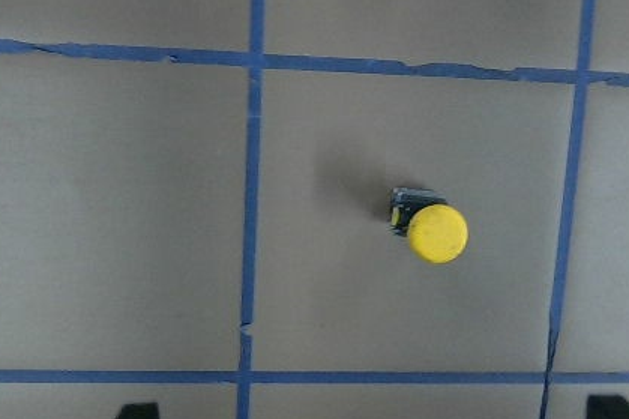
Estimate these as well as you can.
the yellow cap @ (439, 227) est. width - 3.7 cm
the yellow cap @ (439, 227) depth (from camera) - 44.5 cm
